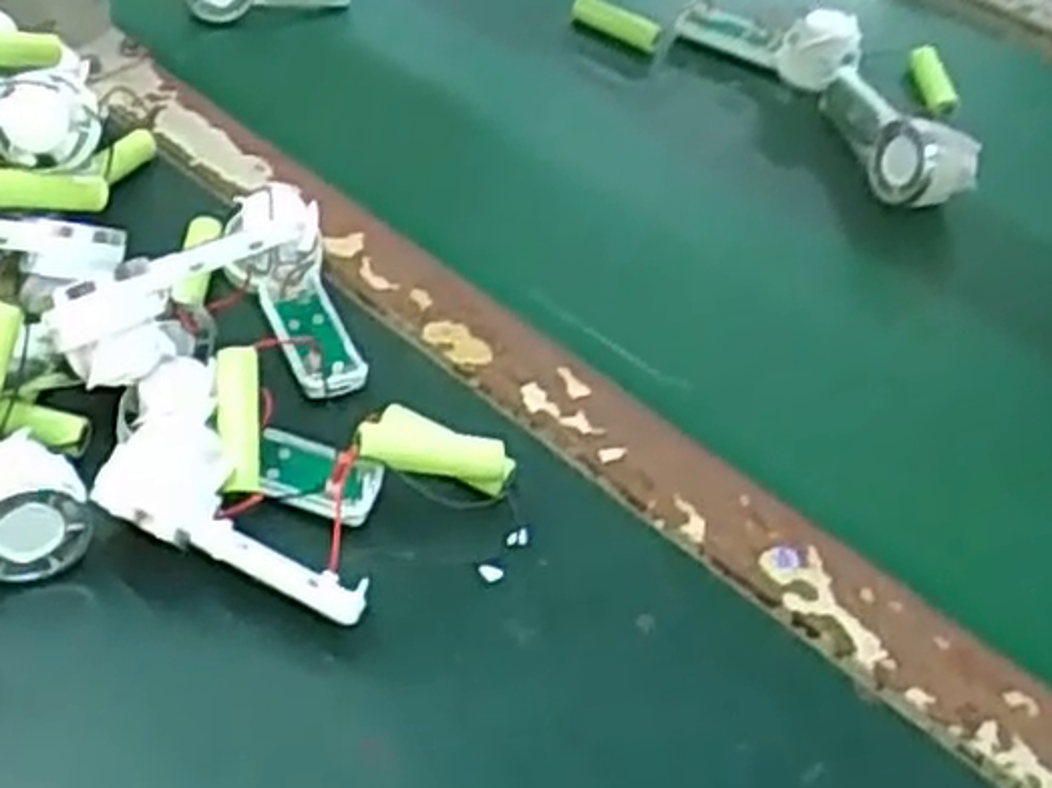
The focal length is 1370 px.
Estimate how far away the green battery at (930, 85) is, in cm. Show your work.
Edges: (914, 48), (948, 116)
Physical size ≈ 3.7 cm
Size in pixels = √((948 − 914)² + (116 − 48)²) = 76 px
Depth = focal length × physical size / size in pixels = 1370 × 3.7 / 76 = 66.7 cm
